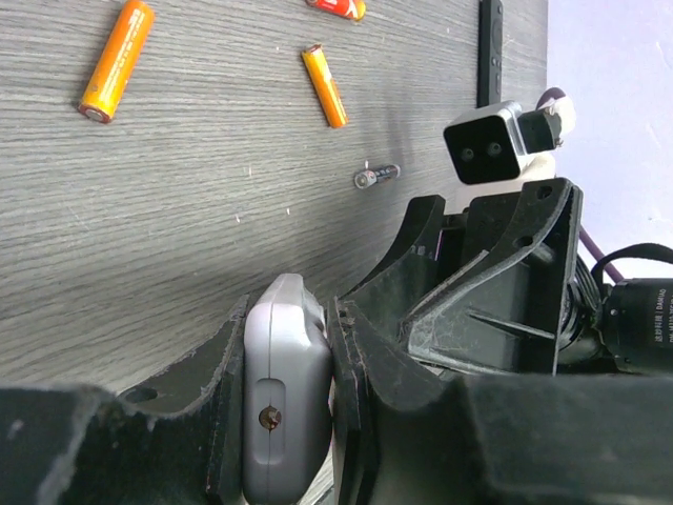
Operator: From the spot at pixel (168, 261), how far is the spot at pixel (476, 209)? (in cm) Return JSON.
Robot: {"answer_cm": 17.5}
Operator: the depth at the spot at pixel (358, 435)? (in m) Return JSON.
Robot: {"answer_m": 0.076}
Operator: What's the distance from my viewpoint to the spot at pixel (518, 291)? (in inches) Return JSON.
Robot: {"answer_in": 8.6}
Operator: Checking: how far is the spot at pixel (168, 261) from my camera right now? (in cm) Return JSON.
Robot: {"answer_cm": 17.4}
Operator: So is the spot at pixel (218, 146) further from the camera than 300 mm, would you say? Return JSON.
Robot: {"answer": false}
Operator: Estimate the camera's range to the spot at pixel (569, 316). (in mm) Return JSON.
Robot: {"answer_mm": 262}
